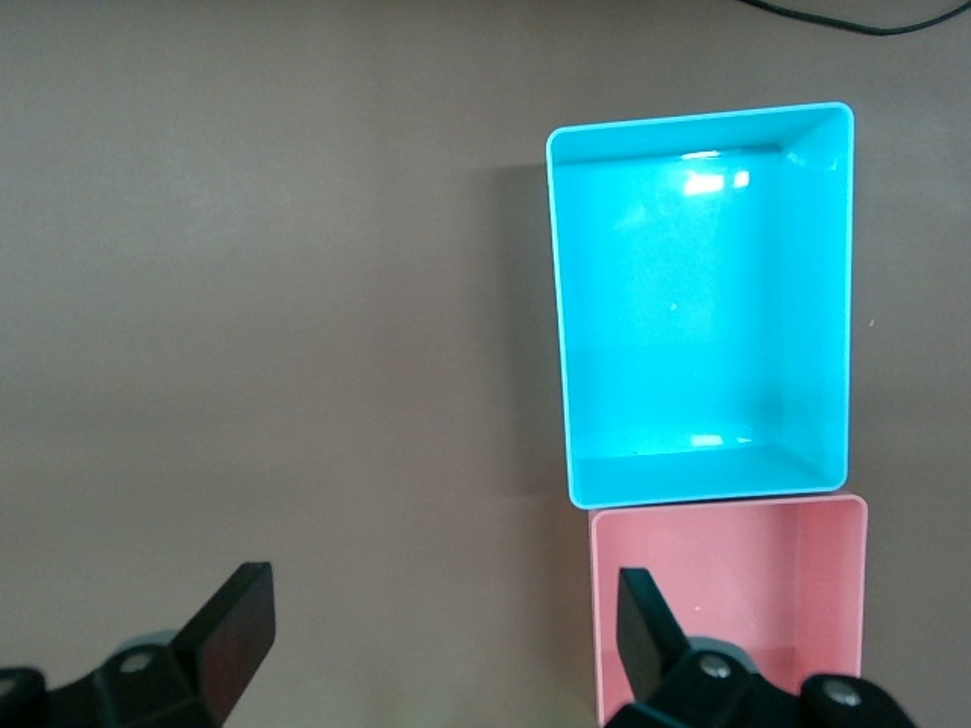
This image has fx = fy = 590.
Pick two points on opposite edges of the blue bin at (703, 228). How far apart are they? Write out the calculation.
Actual size: about 25.1 cm
Opposite edges: (559, 315), (848, 296)
Apparent size = sqrt((848 - 559)^2 + (315 - 296)^2) = 290 px
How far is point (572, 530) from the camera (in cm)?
62.3
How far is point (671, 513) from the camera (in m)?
0.62
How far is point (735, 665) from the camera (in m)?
0.10
